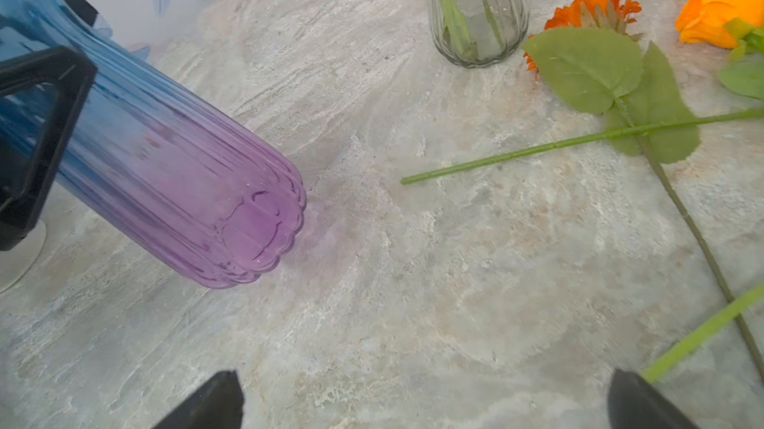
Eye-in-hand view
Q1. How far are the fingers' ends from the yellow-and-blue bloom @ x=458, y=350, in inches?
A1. I can't tell, because I don't see any yellow-and-blue bloom.

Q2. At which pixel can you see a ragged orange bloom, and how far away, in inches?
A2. x=597, y=7, 13.0 in

